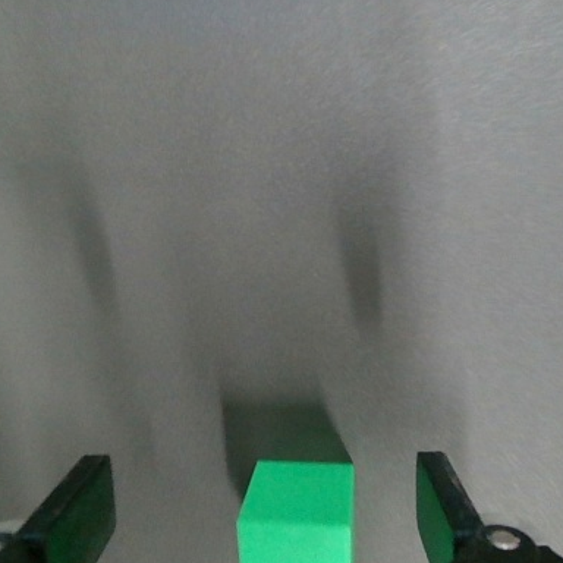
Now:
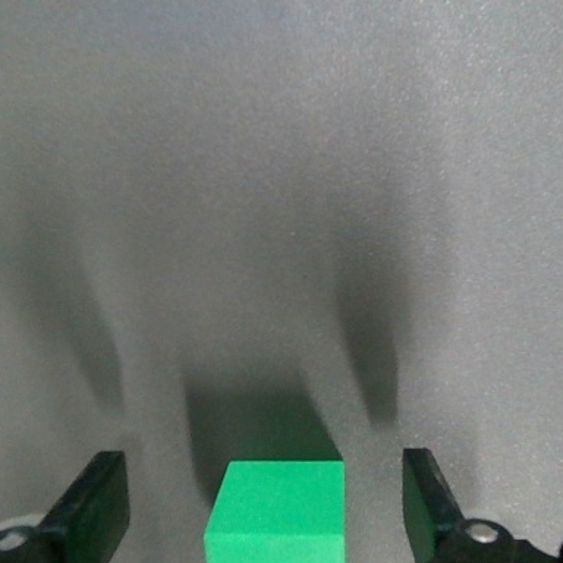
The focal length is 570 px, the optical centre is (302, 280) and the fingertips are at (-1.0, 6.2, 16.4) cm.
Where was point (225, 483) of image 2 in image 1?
[253, 479]
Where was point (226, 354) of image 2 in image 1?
[256, 371]
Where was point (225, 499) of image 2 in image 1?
[253, 492]
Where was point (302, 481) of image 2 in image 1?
[317, 480]
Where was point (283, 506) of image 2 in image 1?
[301, 501]
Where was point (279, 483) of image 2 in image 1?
[298, 480]
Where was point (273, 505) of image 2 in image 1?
[293, 499]
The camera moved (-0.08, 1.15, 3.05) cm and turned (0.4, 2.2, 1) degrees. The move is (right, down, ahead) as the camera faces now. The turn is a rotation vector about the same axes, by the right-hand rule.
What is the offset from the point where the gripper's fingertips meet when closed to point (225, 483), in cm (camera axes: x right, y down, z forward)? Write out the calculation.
Same point in image 1: (253, 479)
Lens distortion: small
Without the rotation = (253, 479) rotated by (-0.4, -2.2, -1) degrees = (234, 485)
Shift in x = 234 - 225 = 9 px, too small to triangulate
Estimated depth ≈ 15.9 cm
Right of the camera = (x - centre x) × depth / focal length = (225 - 302) × 15.9 / 570 = -2.1 cm
Down from the camera = (y - centre y) × depth / focal length = (483 - 280) × 15.9 / 570 = 5.7 cm
Offset = (right, down, depth) - fingertips = (-2.1, 5.7, 15.9) - (-1.0, 6.2, 16.4) = (-1.1, -0.5, -0.5) cm
Between the fingers? yes
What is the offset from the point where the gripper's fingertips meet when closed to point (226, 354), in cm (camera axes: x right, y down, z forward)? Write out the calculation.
Same point in image 1: (256, 371)
Lens distortion: small
Without the rotation = (256, 371) rotated by (-0.4, -2.2, -1) degrees = (235, 376)
Shift in y = 376 - 354 = 22 px
Pixels from centre = 376 - 280 = 96 px
Depth = (focal length × move down - pixels from centre × move ahead) / shift = (570 × 1.15 - 96 × 3.05) / 22 = (655.5 - 292.8) / 22 = 362.7 / 22 = 16.5 cm
Right of the camera = (x - centre x) × depth / focal length = (226 - 302) × 16.5 / 570 = -2.2 cm
Down from the camera = (y - centre y) × depth / focal length = (354 - 280) × 16.5 / 570 = 2.1 cm
Offset = (right, down, depth) - fingertips = (-2.2, 2.1, 16.5) - (-1.0, 6.2, 16.4) = (-1.2, -4.1, 0.1) cm
Between the fingers? no
